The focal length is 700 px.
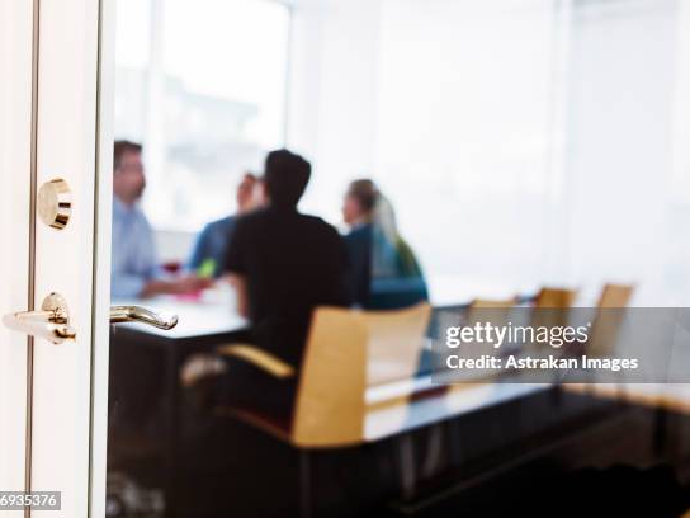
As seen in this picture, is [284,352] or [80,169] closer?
[80,169]

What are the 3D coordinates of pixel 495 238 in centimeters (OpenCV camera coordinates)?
(52, -7, 242)

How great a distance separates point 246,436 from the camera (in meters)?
2.75

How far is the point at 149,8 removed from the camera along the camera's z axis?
1.55 m

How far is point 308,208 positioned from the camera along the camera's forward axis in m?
2.16

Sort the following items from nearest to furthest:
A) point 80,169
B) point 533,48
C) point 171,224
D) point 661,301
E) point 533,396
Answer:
point 80,169 → point 661,301 → point 533,396 → point 533,48 → point 171,224

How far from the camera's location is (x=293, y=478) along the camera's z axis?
2.58 meters

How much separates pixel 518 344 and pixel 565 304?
23 centimetres

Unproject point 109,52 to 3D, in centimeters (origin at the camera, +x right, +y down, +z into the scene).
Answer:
(-31, -27, 94)

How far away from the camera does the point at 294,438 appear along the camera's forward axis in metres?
2.34

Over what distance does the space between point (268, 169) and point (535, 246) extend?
3.11 feet

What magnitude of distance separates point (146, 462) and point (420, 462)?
1.00 m

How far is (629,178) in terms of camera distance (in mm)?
1770

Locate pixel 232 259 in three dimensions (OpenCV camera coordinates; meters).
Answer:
(-0.42, 0.00, 2.65)

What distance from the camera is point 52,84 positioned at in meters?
0.95

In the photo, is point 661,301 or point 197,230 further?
point 197,230

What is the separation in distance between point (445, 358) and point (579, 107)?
119 cm

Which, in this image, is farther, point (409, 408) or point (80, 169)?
point (409, 408)

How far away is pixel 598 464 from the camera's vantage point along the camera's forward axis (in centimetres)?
154

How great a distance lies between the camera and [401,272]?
2551 mm

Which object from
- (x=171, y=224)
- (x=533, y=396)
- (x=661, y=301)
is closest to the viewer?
(x=661, y=301)

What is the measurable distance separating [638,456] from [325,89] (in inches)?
56.9

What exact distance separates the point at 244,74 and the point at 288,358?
40.2 inches
